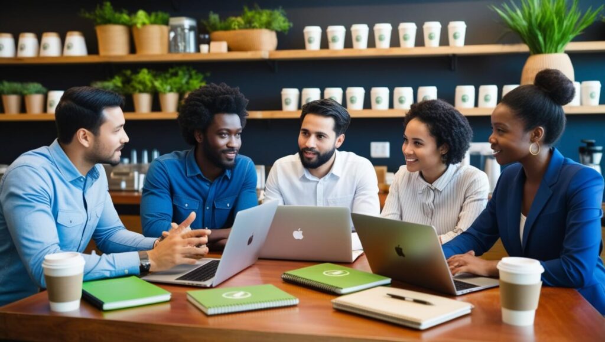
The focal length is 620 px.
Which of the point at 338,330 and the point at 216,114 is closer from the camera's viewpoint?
the point at 338,330

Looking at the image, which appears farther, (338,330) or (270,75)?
(270,75)

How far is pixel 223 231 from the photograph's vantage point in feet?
6.99

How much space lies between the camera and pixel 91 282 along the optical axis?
5.19ft

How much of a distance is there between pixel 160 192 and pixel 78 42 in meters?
2.21

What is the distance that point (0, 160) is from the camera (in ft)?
14.8

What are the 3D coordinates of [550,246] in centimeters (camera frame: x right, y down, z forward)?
(73, 22, 183)

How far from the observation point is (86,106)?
1955 millimetres

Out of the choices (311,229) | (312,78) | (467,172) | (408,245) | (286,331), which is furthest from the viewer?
(312,78)

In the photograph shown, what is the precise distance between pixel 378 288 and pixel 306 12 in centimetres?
288

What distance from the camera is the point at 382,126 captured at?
406 centimetres

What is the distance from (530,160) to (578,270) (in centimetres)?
39

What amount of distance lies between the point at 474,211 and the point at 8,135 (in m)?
3.57

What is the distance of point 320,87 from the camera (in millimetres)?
4074

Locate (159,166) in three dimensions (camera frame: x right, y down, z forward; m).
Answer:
(-0.55, -0.02, 2.38)

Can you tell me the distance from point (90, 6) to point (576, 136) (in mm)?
3338

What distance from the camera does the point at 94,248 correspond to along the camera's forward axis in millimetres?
3910

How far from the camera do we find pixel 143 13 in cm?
389

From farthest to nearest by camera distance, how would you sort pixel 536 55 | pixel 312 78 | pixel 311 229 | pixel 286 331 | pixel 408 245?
pixel 312 78, pixel 536 55, pixel 311 229, pixel 408 245, pixel 286 331

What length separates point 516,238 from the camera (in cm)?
193

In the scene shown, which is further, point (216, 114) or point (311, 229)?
point (216, 114)

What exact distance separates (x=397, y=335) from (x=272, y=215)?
2.26 ft

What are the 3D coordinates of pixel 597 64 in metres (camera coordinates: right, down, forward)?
(1.80, -0.65, 3.80)
